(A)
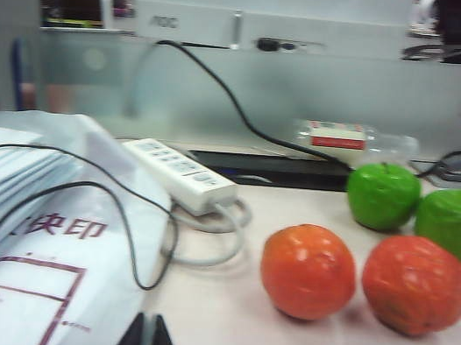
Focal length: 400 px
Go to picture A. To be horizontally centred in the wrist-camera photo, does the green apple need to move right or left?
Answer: left
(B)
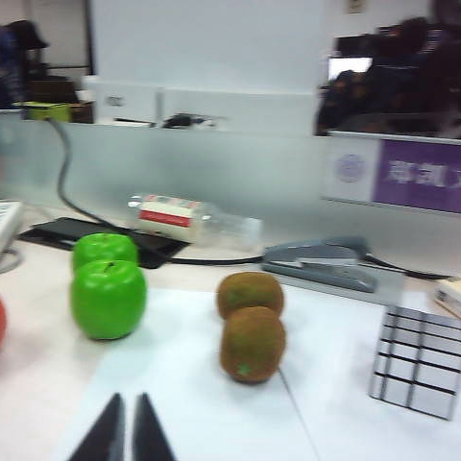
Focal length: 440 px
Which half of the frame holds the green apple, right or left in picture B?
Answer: left
